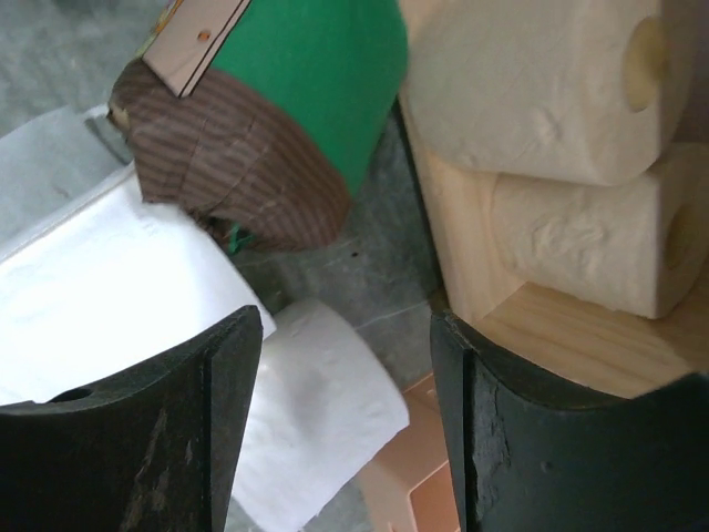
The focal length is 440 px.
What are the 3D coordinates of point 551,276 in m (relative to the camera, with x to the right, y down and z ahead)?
(0.133, 0.010, 0.306)

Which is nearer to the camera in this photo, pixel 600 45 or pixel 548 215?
pixel 600 45

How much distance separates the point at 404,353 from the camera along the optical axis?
1.326 ft

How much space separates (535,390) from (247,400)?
0.086m

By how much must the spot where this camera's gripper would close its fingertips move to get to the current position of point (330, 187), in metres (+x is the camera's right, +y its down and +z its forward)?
(-0.011, -0.050, 0.041)

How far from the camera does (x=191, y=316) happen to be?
182 mm

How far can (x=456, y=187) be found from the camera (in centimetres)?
29.8

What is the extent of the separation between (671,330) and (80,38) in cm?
38.5

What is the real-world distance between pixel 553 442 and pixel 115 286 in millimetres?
156

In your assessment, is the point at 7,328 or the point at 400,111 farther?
the point at 400,111

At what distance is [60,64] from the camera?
218 millimetres

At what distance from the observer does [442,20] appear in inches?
9.30

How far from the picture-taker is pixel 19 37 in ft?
0.680

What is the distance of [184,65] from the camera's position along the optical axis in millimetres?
156

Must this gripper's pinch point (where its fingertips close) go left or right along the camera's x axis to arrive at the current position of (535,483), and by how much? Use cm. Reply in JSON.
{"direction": "right", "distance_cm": 3.0}

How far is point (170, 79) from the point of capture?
15.4 cm

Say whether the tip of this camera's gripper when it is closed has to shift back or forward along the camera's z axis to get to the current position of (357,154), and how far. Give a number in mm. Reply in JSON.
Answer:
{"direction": "forward", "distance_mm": 60}

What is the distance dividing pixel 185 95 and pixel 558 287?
0.270 meters

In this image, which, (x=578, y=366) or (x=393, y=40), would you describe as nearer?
(x=393, y=40)

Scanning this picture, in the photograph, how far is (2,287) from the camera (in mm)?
145

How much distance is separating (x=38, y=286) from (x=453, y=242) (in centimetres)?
24.1

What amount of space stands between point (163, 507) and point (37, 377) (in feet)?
0.364

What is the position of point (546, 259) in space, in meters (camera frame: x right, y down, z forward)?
(0.126, -0.002, 0.297)

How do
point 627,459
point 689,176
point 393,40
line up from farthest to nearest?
point 689,176 > point 393,40 > point 627,459

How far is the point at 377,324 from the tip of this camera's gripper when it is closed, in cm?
23.0

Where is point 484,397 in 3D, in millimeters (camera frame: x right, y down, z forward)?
(26, 28, 91)

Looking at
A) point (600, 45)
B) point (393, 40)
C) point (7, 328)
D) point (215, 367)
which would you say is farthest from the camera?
point (393, 40)
